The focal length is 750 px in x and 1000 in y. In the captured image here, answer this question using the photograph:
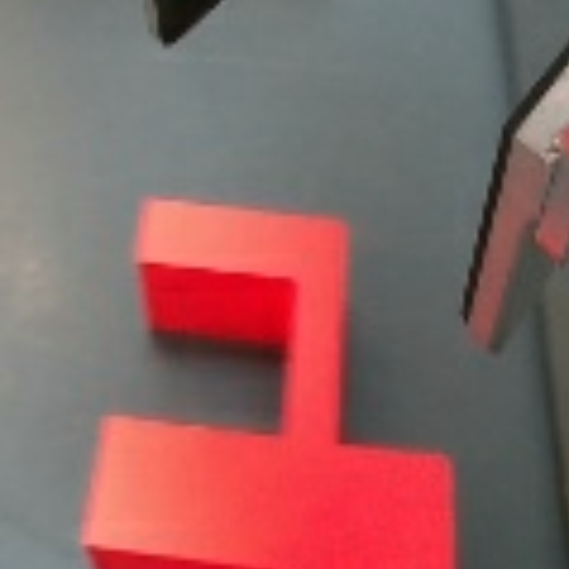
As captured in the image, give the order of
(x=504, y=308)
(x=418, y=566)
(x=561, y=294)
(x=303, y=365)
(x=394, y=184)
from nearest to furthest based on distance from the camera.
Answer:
(x=504, y=308) → (x=418, y=566) → (x=303, y=365) → (x=561, y=294) → (x=394, y=184)

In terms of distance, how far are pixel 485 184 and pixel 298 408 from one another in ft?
0.416

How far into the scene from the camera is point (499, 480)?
0.245m

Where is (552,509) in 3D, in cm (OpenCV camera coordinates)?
(8.7, 5.5, 24.1)

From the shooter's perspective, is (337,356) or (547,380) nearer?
(337,356)

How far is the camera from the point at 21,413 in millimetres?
250

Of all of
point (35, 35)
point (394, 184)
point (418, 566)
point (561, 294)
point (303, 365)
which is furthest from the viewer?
point (35, 35)

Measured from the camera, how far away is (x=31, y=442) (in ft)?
0.808

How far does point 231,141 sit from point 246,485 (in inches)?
5.21

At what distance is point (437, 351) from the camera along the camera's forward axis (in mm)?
266

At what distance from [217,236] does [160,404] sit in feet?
0.155

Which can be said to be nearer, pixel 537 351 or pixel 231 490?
pixel 231 490

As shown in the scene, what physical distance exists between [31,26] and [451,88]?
19.0cm

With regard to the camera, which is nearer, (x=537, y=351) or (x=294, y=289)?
(x=294, y=289)

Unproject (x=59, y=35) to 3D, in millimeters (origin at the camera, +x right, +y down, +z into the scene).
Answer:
(-101, -84, 335)

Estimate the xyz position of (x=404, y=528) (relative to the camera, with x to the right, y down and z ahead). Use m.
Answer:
(0.033, 0.050, 0.205)

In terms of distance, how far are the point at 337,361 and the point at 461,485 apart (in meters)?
0.055

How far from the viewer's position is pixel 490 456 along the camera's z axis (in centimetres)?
24.8

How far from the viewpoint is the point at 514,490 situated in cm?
24.3

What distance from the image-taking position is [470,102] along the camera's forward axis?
32.3 centimetres

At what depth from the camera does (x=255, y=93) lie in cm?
32.2

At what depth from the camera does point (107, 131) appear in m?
0.310

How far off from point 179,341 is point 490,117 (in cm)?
15.4
